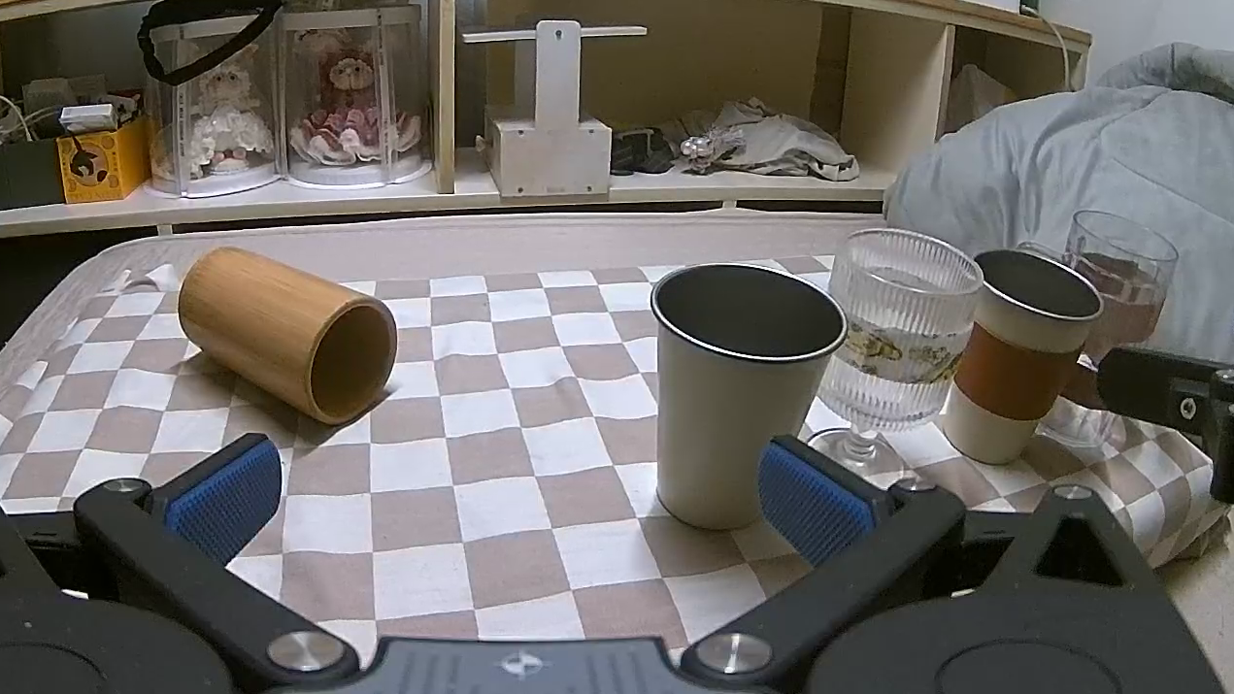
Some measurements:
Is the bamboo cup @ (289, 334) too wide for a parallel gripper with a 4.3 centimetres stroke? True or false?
true
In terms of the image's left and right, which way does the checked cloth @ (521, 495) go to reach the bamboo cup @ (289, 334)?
left
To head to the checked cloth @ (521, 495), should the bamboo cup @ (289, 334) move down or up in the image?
down
